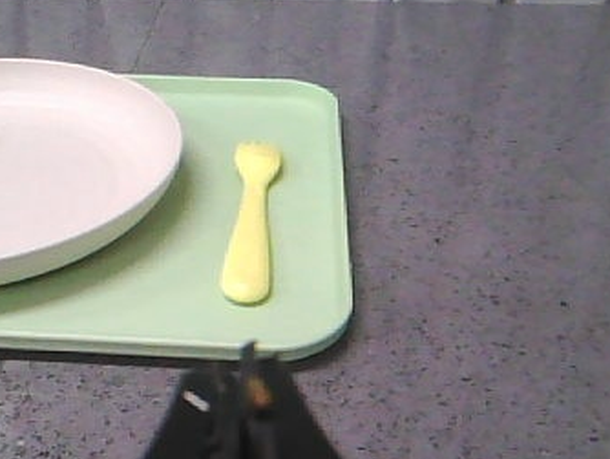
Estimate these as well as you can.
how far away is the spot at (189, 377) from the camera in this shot 0.109 m
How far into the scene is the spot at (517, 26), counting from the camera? 0.706 m
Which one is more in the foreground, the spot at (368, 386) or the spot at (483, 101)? The spot at (368, 386)
